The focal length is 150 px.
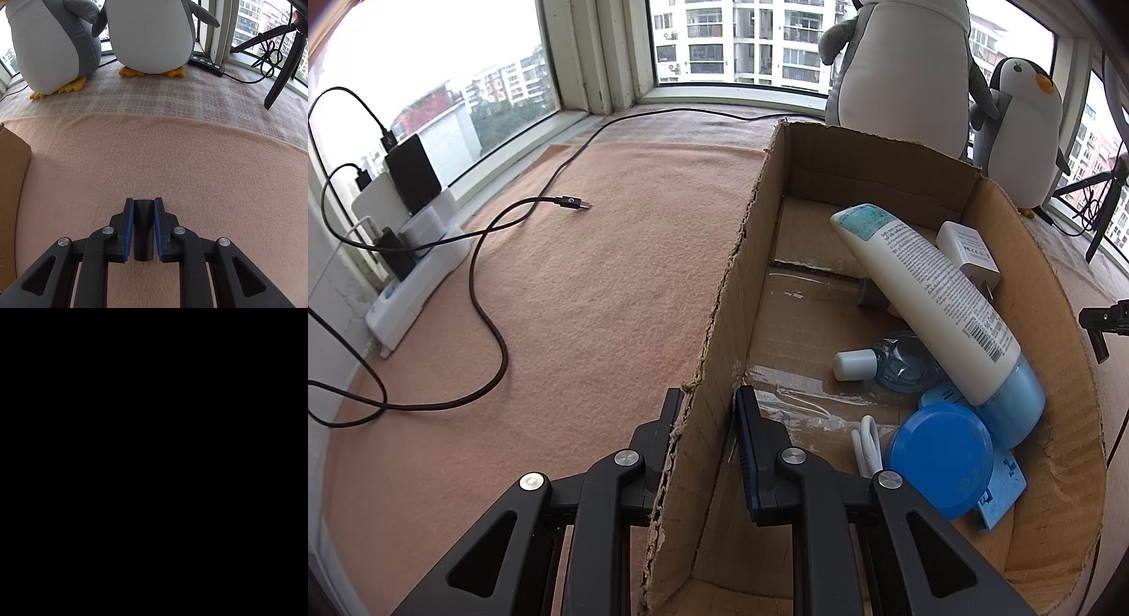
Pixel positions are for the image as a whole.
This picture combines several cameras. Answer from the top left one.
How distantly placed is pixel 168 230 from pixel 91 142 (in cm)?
13.1

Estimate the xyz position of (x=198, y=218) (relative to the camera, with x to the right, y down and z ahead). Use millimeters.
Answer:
(41, 58, 119)

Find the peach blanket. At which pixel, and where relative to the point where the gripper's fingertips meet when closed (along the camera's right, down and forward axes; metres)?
(166, 154), offset (0.021, -0.046, 0.022)

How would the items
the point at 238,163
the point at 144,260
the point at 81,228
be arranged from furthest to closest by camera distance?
the point at 238,163
the point at 81,228
the point at 144,260

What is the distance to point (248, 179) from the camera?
0.131 meters

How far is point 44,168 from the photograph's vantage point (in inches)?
5.86

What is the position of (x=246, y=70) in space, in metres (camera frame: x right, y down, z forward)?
(0.188, -0.171, 0.217)

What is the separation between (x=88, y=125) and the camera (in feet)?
0.558

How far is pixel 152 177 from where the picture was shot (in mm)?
138

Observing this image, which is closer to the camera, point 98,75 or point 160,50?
point 160,50

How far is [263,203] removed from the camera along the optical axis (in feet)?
0.388

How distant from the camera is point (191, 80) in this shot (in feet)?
0.660

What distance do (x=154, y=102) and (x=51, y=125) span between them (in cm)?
15.3

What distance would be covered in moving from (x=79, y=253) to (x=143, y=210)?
0.199 ft

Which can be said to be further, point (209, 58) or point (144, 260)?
point (209, 58)

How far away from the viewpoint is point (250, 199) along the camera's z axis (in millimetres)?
122

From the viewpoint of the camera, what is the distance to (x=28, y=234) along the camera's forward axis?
0.364 ft

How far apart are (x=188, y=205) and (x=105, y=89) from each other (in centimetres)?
19.6
